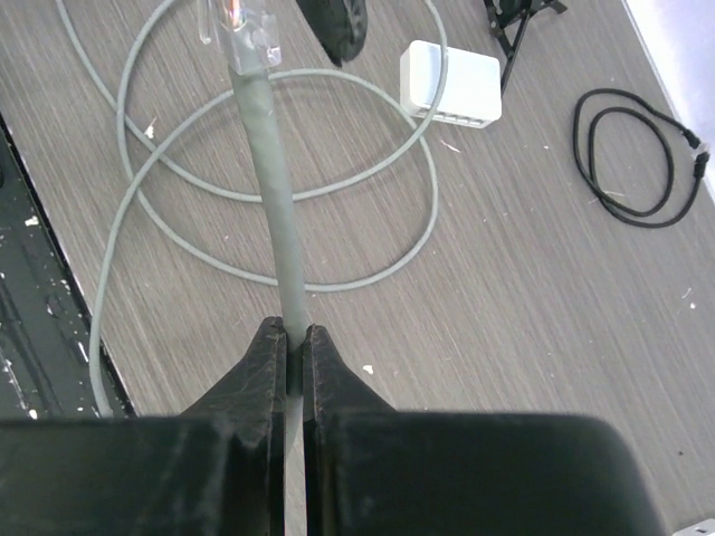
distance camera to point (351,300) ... 44.0 centimetres
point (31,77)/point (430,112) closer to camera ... point (31,77)
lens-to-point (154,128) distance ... 39.2 centimetres
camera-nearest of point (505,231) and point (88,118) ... point (88,118)
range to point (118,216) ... 36.9 centimetres
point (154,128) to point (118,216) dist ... 8.2 centimetres
